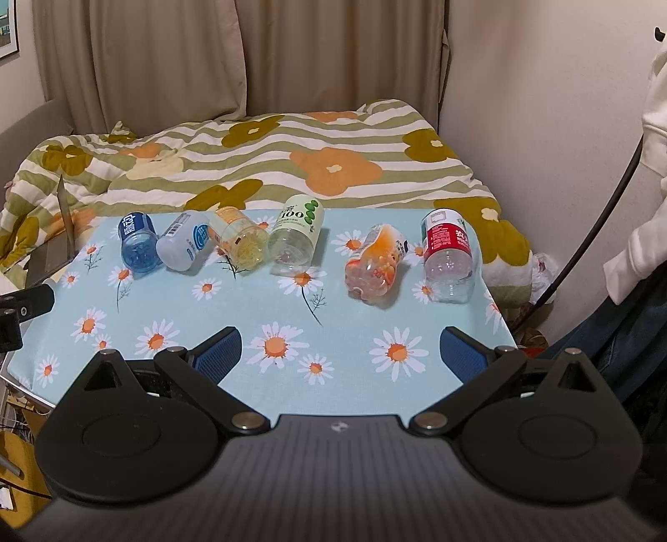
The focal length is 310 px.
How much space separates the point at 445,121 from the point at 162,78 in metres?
1.41

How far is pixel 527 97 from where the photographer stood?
2.353 feet

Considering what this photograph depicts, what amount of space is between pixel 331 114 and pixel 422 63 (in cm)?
52.5

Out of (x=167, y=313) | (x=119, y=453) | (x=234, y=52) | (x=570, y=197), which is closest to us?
(x=119, y=453)

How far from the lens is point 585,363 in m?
0.07

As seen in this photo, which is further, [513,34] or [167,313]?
[513,34]

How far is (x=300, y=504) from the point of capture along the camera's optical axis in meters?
0.04

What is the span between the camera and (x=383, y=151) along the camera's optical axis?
1.03m

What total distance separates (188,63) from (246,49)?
0.29 metres

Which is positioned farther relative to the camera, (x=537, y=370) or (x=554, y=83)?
(x=554, y=83)

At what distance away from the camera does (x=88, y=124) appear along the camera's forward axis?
48.15 inches

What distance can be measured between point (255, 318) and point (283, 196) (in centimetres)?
50.9

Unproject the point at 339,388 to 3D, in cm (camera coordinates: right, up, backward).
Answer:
(0.2, -13.1, -29.8)

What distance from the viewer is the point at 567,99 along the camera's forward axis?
1.821ft

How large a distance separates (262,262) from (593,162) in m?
0.76

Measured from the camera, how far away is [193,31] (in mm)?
1010

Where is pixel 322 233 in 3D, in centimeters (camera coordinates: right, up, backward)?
(-2.3, 4.1, -46.8)

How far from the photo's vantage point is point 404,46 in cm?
121.3

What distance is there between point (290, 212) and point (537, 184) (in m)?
0.77

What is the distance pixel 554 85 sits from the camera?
586 mm

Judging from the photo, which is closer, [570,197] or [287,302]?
[287,302]

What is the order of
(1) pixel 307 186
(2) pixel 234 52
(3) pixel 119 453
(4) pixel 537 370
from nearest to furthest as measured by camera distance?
(3) pixel 119 453
(4) pixel 537 370
(1) pixel 307 186
(2) pixel 234 52

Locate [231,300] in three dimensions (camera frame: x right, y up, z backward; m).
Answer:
(-0.134, -0.051, -0.376)
